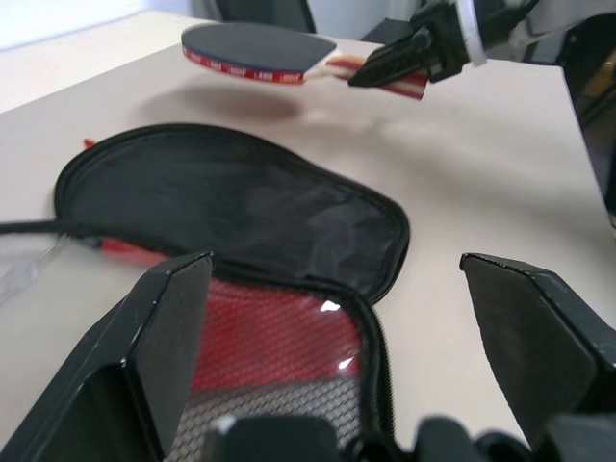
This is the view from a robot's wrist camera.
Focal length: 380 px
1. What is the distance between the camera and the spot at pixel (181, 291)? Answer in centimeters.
8.0 cm
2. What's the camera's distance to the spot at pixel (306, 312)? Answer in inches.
8.1 in
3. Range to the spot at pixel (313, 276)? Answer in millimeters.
219 mm
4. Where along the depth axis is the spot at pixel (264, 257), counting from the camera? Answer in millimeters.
244 mm
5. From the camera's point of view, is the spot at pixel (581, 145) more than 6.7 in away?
yes
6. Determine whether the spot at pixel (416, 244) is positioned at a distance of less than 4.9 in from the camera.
no
